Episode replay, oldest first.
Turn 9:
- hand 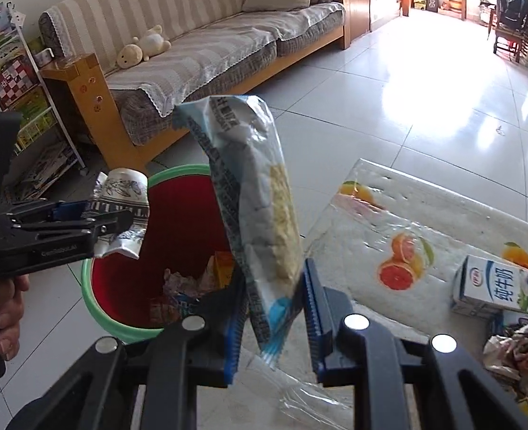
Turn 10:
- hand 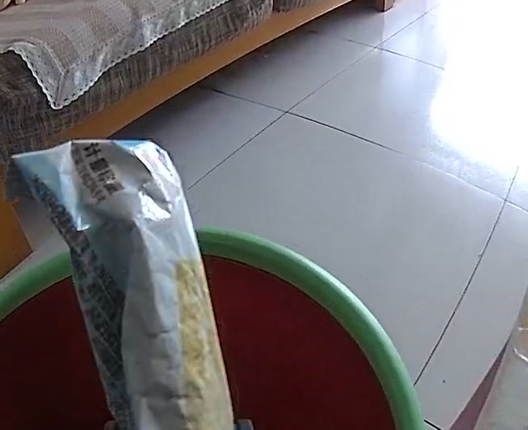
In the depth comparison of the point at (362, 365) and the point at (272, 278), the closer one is the point at (362, 365).
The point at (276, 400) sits 10.9 in from the camera.
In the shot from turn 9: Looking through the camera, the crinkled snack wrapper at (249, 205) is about 3.7 in away.
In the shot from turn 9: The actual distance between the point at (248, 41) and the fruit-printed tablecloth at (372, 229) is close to 43.9 in.
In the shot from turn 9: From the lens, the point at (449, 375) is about 2.0 in away.
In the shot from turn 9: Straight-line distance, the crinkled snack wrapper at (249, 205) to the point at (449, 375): 3.0 in.
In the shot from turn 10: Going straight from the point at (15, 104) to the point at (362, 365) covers 28.6 in.
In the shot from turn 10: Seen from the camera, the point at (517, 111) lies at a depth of 53.7 in.
